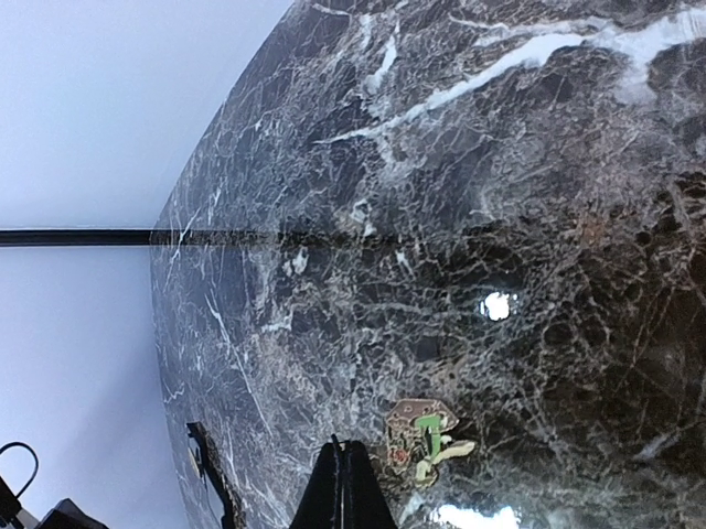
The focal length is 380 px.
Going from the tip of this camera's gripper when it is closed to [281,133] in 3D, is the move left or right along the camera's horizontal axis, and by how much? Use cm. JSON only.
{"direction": "left", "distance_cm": 3.6}

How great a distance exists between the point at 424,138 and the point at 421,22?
0.155 ft

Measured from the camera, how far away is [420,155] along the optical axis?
0.125 m

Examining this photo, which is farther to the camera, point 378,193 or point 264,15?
point 264,15

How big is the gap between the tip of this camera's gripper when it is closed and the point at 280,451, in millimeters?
153

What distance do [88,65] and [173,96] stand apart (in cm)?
8.6

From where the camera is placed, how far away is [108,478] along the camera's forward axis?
23.94 inches

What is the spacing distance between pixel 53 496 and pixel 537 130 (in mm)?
952

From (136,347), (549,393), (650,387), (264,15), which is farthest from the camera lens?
(136,347)

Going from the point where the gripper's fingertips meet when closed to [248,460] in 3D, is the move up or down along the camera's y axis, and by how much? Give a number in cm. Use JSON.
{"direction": "down", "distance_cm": 10.8}

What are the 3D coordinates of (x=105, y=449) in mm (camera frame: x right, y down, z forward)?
(-499, 387, 621)

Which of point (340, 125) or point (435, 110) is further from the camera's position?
point (340, 125)

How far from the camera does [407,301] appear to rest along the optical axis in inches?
5.21

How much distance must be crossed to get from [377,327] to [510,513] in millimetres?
85

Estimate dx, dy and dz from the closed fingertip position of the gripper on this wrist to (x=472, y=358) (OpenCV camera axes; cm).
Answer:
(3.9, -2.3, 1.6)

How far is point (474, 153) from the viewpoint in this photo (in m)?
0.107

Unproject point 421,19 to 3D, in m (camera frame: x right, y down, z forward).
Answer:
(0.030, -0.093, 0.120)

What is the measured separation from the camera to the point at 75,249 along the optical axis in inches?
26.30

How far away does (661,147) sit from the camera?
0.203 feet

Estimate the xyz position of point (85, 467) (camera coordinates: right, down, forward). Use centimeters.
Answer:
(-54.1, 42.6, 58.6)

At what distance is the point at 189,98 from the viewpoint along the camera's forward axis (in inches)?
11.86

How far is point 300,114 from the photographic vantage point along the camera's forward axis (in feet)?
0.633

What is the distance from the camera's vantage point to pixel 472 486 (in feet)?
0.347

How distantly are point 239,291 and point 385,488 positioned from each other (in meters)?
0.176

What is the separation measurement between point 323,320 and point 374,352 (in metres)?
0.038

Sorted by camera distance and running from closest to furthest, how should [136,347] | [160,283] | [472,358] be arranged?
[472,358] → [160,283] → [136,347]

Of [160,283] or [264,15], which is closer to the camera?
[264,15]
